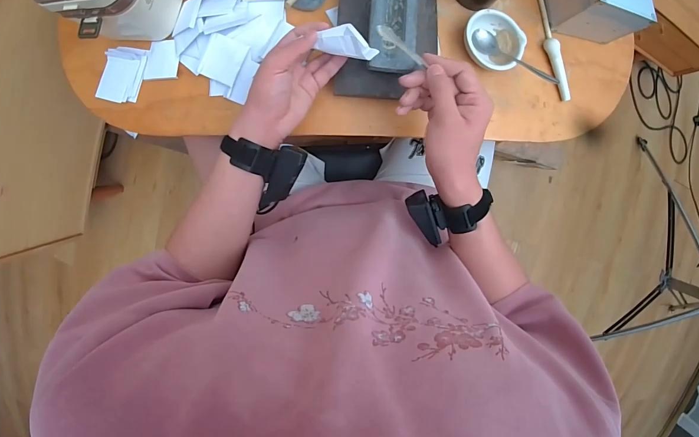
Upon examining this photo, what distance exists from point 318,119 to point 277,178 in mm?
126

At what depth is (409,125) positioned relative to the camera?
0.533 m

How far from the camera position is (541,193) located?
1.181 meters

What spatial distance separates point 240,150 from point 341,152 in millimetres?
344

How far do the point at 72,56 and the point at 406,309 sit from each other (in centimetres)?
67.9

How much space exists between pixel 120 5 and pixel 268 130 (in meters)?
0.261

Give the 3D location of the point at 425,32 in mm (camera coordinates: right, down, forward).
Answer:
(111, -260, 457)

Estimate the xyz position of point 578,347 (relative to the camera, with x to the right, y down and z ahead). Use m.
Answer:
(0.251, 0.148, 0.322)

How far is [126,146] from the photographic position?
43.92 inches

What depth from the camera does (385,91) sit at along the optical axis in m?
0.468

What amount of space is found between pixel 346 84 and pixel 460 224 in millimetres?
239

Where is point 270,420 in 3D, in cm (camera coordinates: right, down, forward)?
(-4.6, 12.8, 19.7)

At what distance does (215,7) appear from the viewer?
44.7 cm

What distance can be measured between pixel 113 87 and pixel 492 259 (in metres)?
0.620

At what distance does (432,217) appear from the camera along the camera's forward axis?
0.428 meters

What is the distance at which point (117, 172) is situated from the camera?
3.734 ft

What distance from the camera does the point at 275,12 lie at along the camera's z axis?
47.0 cm

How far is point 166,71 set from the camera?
475mm
